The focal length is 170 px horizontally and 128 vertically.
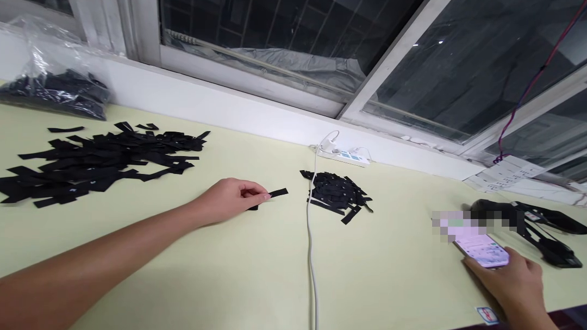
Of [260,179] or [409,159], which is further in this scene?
[409,159]

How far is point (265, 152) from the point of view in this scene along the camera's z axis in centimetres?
53.1

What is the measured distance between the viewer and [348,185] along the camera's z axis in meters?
0.493

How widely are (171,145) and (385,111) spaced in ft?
3.363

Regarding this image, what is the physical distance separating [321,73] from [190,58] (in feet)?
1.668

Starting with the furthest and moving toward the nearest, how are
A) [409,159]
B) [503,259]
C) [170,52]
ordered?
[409,159] > [170,52] > [503,259]

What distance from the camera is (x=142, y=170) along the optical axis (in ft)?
1.071

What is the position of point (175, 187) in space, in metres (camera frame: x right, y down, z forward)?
(-0.218, 0.056, 0.323)

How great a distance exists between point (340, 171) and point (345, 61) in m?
0.634

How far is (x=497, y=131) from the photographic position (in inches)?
32.50

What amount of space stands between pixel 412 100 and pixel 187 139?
1.675m

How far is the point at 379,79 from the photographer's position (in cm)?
56.3

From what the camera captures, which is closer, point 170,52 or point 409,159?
point 170,52

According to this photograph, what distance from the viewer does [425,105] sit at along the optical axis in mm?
1323

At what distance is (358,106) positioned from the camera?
0.644m

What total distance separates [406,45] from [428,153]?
0.641m

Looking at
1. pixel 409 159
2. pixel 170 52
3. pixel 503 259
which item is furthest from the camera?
pixel 409 159

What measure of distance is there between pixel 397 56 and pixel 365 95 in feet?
0.508

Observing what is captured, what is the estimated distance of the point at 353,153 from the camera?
0.700m

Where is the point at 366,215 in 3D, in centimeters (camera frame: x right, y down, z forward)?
(17.8, 16.4, 43.1)

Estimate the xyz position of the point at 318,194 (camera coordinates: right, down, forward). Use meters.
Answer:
(0.062, 0.097, 0.431)

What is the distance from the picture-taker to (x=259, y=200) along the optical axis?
0.993ft
